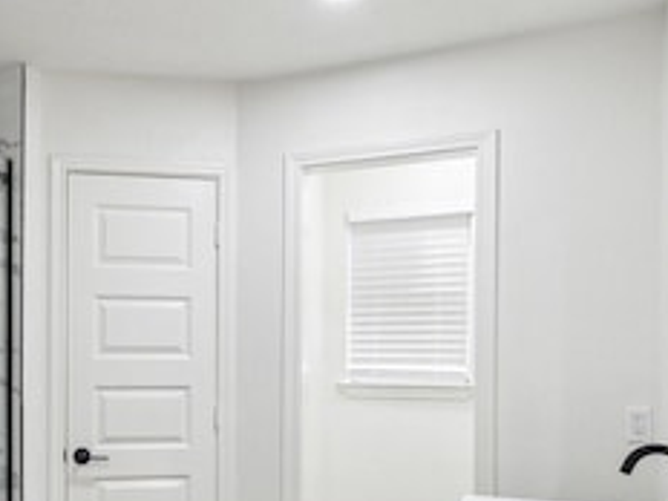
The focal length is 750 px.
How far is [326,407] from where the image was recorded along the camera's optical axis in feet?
13.0

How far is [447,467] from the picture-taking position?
3.80m

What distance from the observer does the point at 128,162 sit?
10.1 ft

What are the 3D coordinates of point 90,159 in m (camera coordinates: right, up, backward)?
(-1.01, 0.37, -3.03)

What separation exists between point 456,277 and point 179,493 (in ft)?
5.69

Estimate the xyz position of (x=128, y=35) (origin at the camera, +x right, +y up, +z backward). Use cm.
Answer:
(-77, 77, -278)

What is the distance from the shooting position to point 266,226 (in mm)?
3176

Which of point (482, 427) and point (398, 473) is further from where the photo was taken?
point (398, 473)

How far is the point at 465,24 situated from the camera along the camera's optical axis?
9.63 feet

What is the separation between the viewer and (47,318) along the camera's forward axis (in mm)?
2869

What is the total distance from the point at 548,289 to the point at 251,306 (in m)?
1.10

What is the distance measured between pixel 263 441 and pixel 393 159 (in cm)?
122

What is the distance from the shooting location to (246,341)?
3118 mm

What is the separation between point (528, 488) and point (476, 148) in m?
1.24

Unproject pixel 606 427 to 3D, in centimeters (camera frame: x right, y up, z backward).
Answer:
(89, -63, -278)

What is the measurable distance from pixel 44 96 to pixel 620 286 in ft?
7.37

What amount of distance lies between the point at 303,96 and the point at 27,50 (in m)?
1.11

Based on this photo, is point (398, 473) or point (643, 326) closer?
point (643, 326)

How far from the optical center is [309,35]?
9.54 ft

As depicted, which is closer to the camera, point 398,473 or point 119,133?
point 119,133

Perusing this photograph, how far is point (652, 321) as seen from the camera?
281 cm
